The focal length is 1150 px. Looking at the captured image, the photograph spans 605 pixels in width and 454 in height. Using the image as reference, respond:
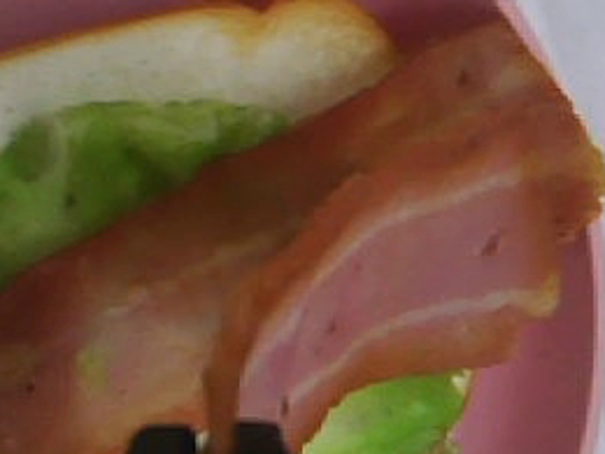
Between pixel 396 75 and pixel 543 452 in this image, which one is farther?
pixel 543 452

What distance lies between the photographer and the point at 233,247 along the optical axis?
20.0 cm

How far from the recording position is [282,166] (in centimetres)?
20.3

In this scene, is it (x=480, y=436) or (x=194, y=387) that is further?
(x=480, y=436)

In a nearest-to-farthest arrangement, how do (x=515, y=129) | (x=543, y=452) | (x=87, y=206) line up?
(x=87, y=206), (x=515, y=129), (x=543, y=452)

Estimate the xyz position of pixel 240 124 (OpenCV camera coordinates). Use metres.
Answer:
(-0.011, -0.018, 0.204)

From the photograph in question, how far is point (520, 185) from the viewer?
21.0 centimetres

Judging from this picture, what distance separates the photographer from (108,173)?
19.5cm

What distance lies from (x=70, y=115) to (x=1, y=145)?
13mm

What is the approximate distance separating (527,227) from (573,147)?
2.2 cm

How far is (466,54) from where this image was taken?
21.6cm

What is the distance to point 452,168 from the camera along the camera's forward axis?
0.659 feet

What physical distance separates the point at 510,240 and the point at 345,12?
52mm

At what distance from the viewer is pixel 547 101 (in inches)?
8.68

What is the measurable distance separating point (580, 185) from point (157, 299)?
84 millimetres

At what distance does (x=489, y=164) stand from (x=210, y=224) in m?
0.05

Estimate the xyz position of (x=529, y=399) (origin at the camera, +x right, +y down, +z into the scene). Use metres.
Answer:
(0.046, 0.035, 0.244)

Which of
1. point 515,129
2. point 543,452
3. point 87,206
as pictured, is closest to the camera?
point 87,206

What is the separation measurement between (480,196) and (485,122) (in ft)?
0.07

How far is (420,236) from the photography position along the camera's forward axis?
19.6 cm

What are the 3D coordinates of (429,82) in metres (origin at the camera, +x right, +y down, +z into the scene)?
(0.023, -0.027, 0.213)

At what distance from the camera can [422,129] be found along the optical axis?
0.21 metres
